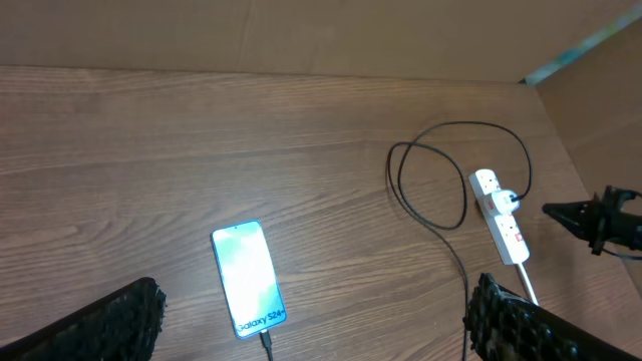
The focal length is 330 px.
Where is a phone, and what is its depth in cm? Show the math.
Pixel: (248, 277)
Edge pixels: (235, 225), (262, 329)
Size in the image = √((262 − 235)² + (329 − 225)²) = 107 px
Real size ≈ 15.7 cm
Distance = focal length × real size / size in the image = 330 × 15.7 / 107 = 48.4 cm
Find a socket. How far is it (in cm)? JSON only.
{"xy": [485, 184], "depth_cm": 70.6}
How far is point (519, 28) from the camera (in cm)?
70.4
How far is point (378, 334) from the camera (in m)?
0.528
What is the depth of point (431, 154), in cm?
71.8
